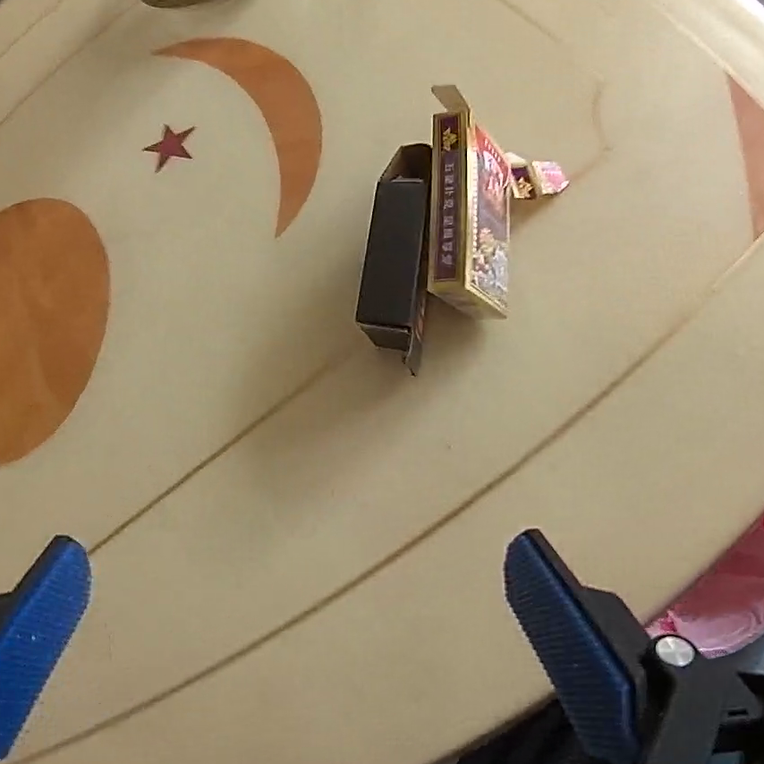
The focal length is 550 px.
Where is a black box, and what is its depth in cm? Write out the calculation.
Pixel: (393, 270)
Edges: (365, 252), (427, 259)
Span in pixels = √((427 − 365)² + (259 − 252)²) = 62 px
Physical span ≈ 2.8 cm
Depth = focal length × physical span ÷ span in pixels = 550 × 2.8 ÷ 62 = 24.8 cm
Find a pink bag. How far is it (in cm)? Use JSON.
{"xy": [751, 585], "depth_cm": 38.9}
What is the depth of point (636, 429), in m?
0.253
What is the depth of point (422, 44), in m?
0.307
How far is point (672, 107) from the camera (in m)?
0.260
